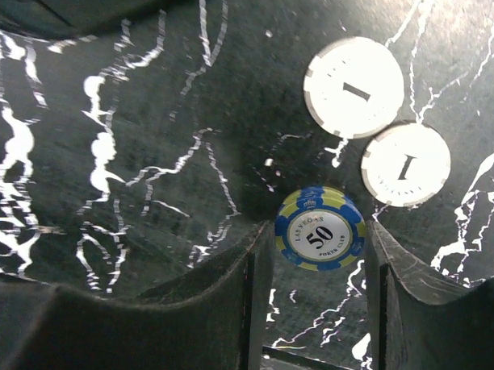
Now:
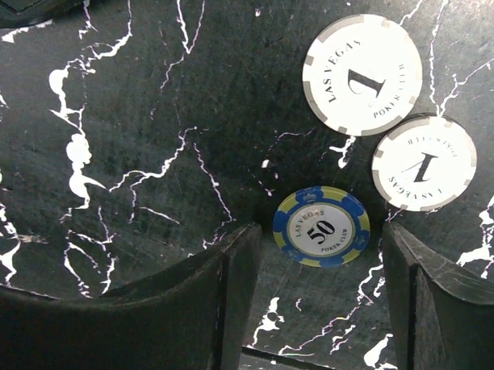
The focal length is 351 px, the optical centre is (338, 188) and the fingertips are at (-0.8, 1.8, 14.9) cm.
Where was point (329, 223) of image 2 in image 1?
[328, 229]
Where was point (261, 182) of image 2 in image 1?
[264, 179]
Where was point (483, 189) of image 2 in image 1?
[457, 187]
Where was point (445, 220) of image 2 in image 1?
[424, 216]
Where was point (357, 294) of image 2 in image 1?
[347, 286]
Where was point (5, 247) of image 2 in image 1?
[23, 238]
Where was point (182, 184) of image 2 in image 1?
[194, 179]
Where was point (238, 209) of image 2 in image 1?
[242, 204]
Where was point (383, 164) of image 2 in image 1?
[371, 163]
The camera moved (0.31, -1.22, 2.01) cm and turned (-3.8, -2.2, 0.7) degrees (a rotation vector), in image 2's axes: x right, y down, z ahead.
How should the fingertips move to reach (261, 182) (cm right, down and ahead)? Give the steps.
In image 1: (264, 179)
Lens distortion: small
Corrected for the turn = (264, 179) rotated by (3.8, 2.2, -0.7) degrees = (277, 157)
Disparity in y = 157 - 182 = -25 px
Pixels from centre = 157 - 188 = -31 px
Depth = (focal length × move down - pixels from centre × move ahead) / disparity = (351 × (-1.22) - (-31) × 2.01) / (-25) = (-428.22 - (-62.31)) / (-25) = -365.91 / (-25) = 14.6 cm
Right of the camera = (x - centre x) × depth / focal length = (261 - 338) × 14.6 / 351 = -3.2 cm
Down from the camera = (y - centre y) × depth / focal length = (182 - 188) × 14.6 / 351 = -0.2 cm
Offset = (right, down, depth) - fingertips = (-3.2, -0.2, 14.6) - (-0.8, 1.8, 14.9) = (-2.4, -2.0, -0.3) cm
Would closing now pinch that exact spot? maybe
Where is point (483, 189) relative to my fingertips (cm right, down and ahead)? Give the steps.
In image 1: (457, 187)
Lens distortion: small
Corrected for the turn = (457, 187) rotated by (3.8, 2.2, -0.7) degrees = (472, 162)
Disparity in y = 162 - 189 = -27 px
Pixels from centre = 162 - 188 = -26 px
Depth = (focal length × move down - pixels from centre × move ahead) / disparity = (351 × (-1.22) - (-26) × 2.01) / (-27) = (-428.22 - (-52.26)) / (-27) = -375.96 / (-27) = 13.9 cm
Right of the camera = (x - centre x) × depth / focal length = (483 - 338) × 13.9 / 351 = 5.7 cm
Down from the camera = (y - centre y) × depth / focal length = (189 - 188) × 13.9 / 351 = 0.0 cm
Offset = (right, down, depth) - fingertips = (5.7, 0.0, 13.9) - (-0.8, 1.8, 14.9) = (6.5, -1.8, -1.0) cm
Would closing now pinch that exact spot? no
